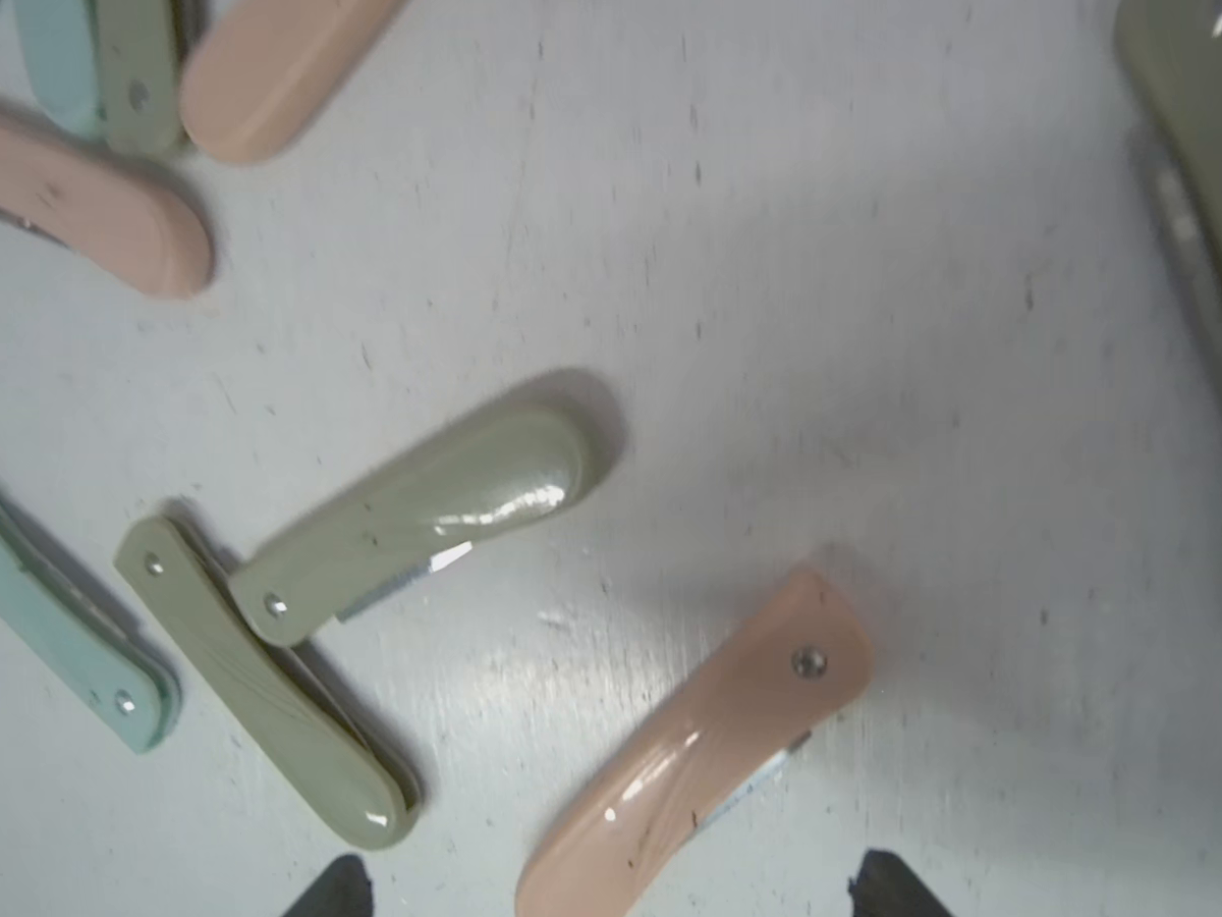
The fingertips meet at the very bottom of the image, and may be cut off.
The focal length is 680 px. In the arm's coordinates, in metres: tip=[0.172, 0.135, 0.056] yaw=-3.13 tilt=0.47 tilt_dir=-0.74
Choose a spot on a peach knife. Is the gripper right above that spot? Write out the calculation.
Peach knife: pixel (695, 767)
Spot straight below the gripper: (647, 755)
Gap right in the picture ≈ 0.009 m
Gap up in the picture ≈ 0.000 m
Picture right, in the arm's axes = (cos(yaw), sin(yaw)) = (cos(-3.13), sin(-3.13)) = (-1.000, -0.012)
Picture up, in the arm's axes = (-sin(yaw), cos(yaw)) = (0.012, -1.000)
Move = gap right × picture right + gap up × picture up = 0.009 × (-1.000, -0.012) + 0.000 × (0.012, -1.000) = (-0.009, 0.000) m
Target = tip + move = (0.172, 0.135) + (-0.009, 0.000) = (0.163, 0.135) m
Distance to move = √((-0.009)² + 0.000²) = 0.009 m
Lined up (within 0.02 m)? 0.009 < 0.02, so yes
